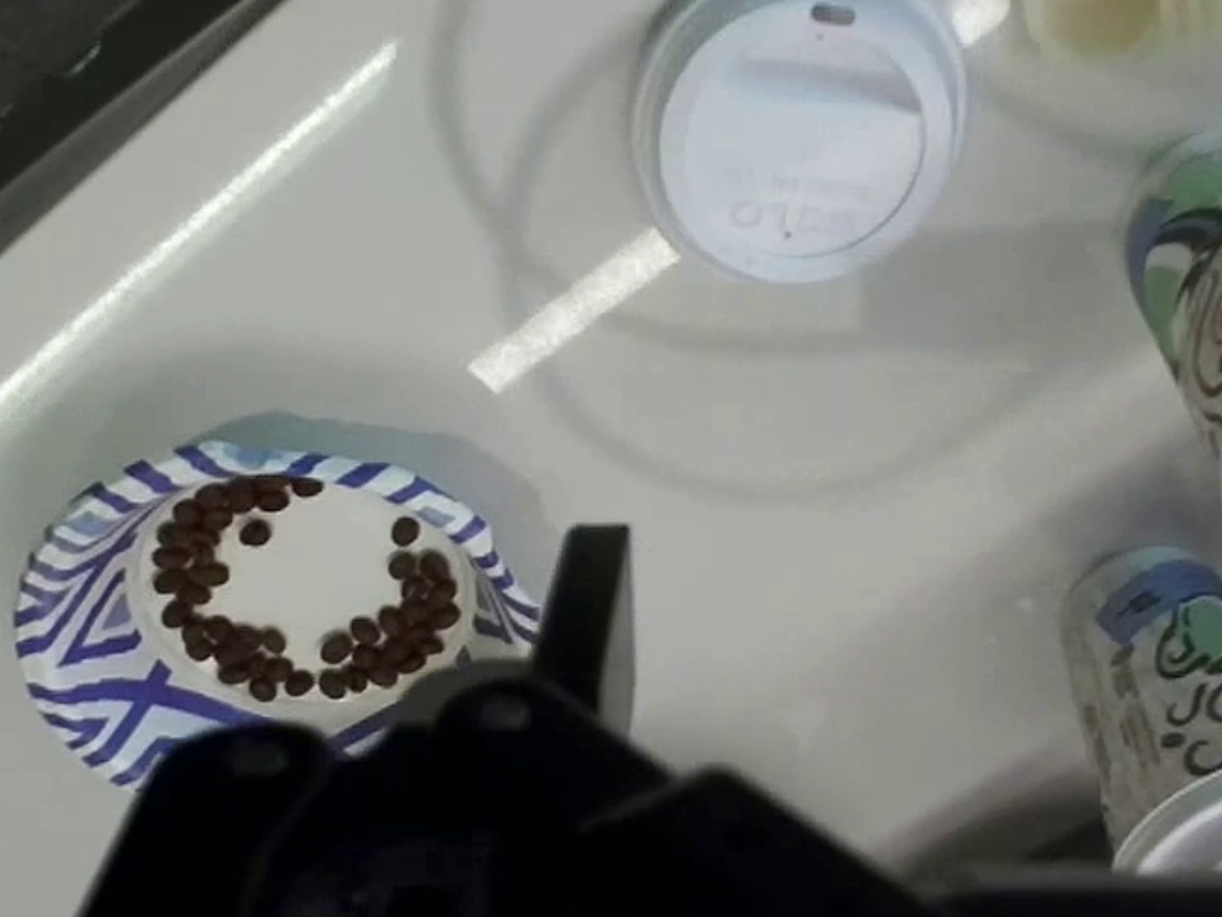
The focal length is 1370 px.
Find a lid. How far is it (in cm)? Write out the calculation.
Position in the image: (803, 62)
Endpoints: (640, 88), (962, 134)
Size in the image = √((962 - 640)² + (134 - 88)²) = 325 px
Actual size ≈ 8.5 cm
Distance from the camera = focal length × actual size / size in the image = 1370 × 8.5 / 325 = 35.8 cm
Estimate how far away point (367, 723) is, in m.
0.449
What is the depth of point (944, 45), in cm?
35.4
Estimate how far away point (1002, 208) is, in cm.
38.6
